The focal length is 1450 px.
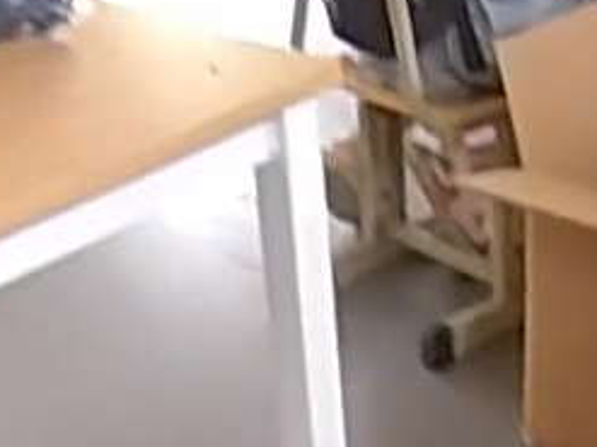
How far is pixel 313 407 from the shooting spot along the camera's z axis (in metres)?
1.203

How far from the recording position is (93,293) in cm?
212.8

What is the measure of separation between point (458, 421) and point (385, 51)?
0.504 metres

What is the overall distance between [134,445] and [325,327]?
1048 millimetres

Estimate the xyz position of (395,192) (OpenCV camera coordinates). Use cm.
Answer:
(15.2, -4.9, 227.7)

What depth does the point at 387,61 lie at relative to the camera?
196.4 centimetres

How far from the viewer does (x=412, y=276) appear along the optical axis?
94.00 inches

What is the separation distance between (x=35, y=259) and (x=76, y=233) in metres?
0.033

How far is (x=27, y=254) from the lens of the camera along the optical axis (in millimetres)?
960

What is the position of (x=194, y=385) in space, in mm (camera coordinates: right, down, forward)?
(-154, 242, 2193)

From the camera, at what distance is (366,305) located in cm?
233.1

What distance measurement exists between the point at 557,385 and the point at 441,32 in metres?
0.472

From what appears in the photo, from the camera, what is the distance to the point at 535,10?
1.945 m

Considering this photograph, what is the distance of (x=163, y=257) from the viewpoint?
7.127ft

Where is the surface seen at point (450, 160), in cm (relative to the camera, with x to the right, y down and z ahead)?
(22.5, -9.3, 213.8)

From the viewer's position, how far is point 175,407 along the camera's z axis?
7.225ft

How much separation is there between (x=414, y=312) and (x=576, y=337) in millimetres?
567
